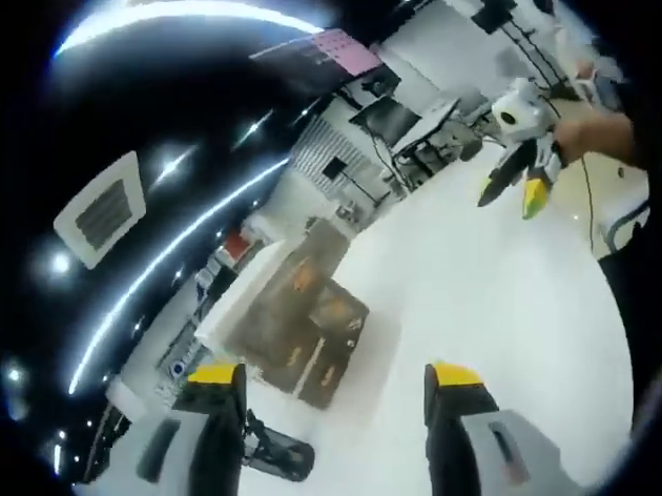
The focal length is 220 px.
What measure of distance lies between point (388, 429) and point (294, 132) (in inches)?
207.98

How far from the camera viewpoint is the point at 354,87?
3.87m

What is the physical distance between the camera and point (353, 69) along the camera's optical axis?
2.460 feet

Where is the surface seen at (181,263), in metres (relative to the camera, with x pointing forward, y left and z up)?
(4.062, 3.292, -0.288)

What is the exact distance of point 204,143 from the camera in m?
2.42

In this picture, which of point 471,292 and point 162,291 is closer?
point 471,292

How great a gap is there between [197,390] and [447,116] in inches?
34.57

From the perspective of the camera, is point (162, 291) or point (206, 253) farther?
point (206, 253)

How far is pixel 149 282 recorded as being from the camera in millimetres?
3184

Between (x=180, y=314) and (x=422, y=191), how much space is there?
531.1 cm

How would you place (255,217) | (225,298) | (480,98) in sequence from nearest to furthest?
(225,298)
(480,98)
(255,217)

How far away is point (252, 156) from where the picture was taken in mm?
3802

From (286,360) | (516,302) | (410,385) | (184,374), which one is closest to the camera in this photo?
(516,302)

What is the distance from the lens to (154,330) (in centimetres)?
353.7

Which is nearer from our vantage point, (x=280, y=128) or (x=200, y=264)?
(x=280, y=128)

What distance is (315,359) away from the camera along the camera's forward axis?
0.33 metres

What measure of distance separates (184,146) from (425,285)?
2.97 metres

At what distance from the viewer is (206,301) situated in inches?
176.91

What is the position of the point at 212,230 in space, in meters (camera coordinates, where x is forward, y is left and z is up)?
(4.671, 2.770, 0.435)

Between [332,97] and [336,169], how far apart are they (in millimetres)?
1800

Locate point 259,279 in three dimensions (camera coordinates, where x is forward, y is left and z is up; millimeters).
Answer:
(343, 117, -49)

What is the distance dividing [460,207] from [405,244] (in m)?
0.17

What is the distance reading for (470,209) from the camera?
1.264 ft
